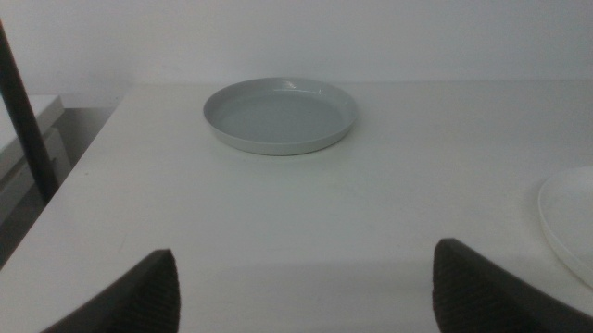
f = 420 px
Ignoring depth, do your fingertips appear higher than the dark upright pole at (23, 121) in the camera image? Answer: No.
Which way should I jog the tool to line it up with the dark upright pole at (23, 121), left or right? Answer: In the photo, the dark upright pole at (23, 121) is found to the left of the gripper.
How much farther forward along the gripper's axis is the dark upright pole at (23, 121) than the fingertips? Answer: For the fingertips to be even with the dark upright pole at (23, 121), the arm must advance 26.1 cm.
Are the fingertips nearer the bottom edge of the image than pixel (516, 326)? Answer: No.
